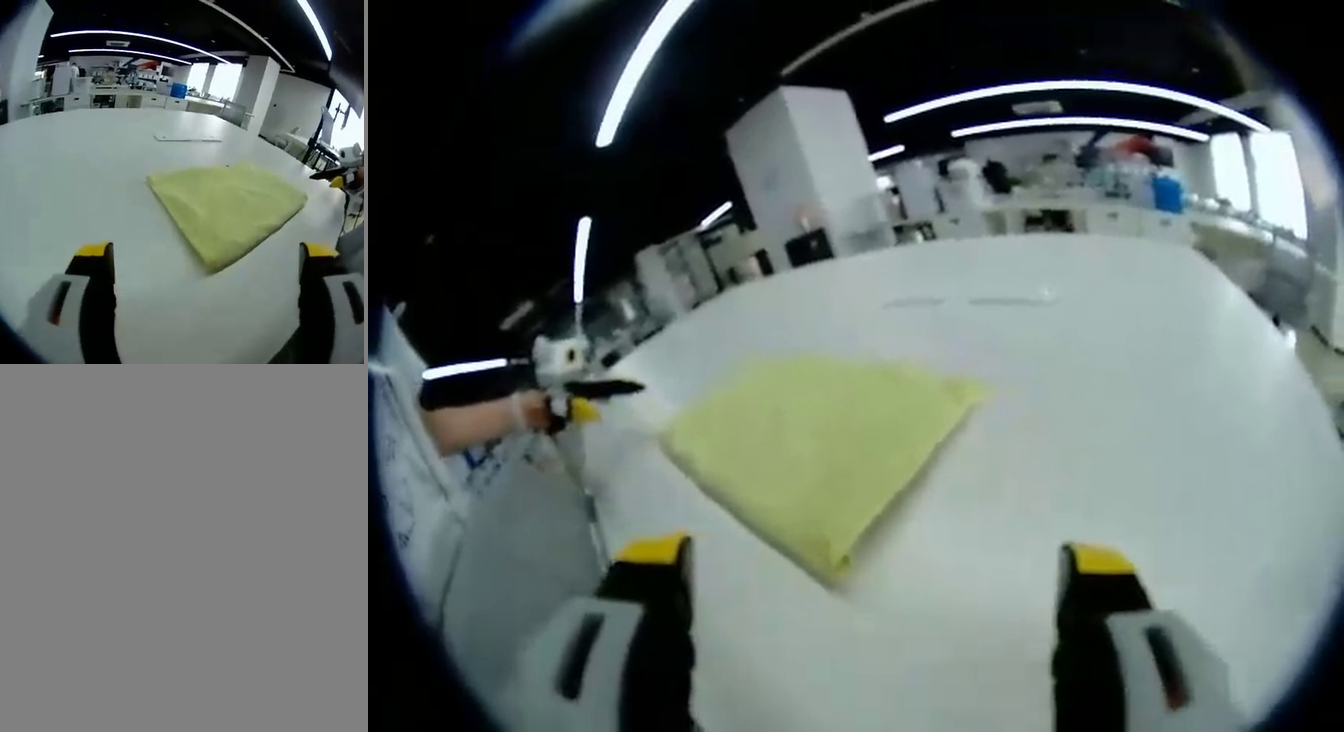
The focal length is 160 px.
distance camera to the folded yellow garment at pixel column 226, row 206: 29 centimetres
camera range to the spot at pixel column 268, row 95: 374 centimetres
front-most of the thin pale flat strip at pixel column 187, row 137, the spot at pixel column 143, row 117: the thin pale flat strip at pixel column 187, row 137
distance camera to the spot at pixel column 318, row 108: 301 centimetres
